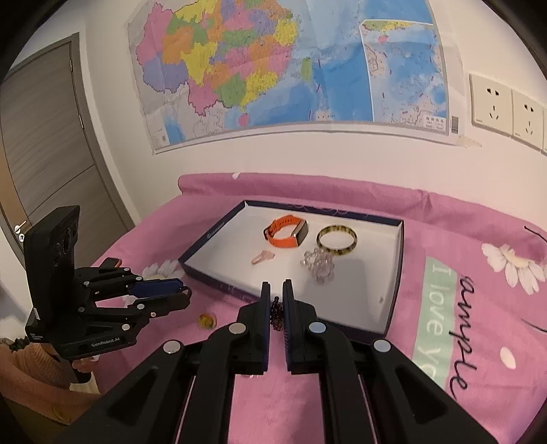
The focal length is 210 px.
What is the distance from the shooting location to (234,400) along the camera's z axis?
0.519ft

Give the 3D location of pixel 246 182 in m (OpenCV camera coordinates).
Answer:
(-0.069, -0.133, 0.501)

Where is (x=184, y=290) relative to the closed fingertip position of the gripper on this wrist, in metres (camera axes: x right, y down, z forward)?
(-0.095, 0.020, 0.071)

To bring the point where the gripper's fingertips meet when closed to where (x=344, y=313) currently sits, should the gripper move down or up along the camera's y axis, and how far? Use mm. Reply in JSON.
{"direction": "down", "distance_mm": 50}

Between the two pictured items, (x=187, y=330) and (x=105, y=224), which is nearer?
(x=187, y=330)

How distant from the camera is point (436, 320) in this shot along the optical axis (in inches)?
6.68

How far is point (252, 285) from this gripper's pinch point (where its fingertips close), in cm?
15.3

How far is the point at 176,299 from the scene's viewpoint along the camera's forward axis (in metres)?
0.176

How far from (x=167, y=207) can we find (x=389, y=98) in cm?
61.0

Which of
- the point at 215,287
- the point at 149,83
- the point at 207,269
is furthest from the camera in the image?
the point at 149,83

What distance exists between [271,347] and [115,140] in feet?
4.347

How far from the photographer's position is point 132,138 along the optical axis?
29.44 inches

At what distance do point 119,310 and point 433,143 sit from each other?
460 millimetres

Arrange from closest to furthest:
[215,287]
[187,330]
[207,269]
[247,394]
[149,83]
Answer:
[247,394] < [187,330] < [215,287] < [207,269] < [149,83]

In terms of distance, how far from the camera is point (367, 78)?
241mm

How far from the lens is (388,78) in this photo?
0.222 meters

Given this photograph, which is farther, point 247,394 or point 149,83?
point 149,83

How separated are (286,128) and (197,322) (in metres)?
0.379

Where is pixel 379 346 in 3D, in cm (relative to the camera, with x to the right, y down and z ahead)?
(3.8, 3.9, 6.1)

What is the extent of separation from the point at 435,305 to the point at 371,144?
0.902 feet

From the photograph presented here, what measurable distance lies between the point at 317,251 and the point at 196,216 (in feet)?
0.999

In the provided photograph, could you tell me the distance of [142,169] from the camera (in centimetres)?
85.3

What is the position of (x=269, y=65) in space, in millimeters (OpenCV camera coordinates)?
(-10, -330, 303)

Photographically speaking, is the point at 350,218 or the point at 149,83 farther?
the point at 149,83

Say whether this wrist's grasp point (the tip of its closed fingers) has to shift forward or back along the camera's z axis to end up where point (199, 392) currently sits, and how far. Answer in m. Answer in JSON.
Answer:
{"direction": "back", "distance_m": 0.087}

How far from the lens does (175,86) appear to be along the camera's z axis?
44.1 cm

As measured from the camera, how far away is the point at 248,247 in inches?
13.38
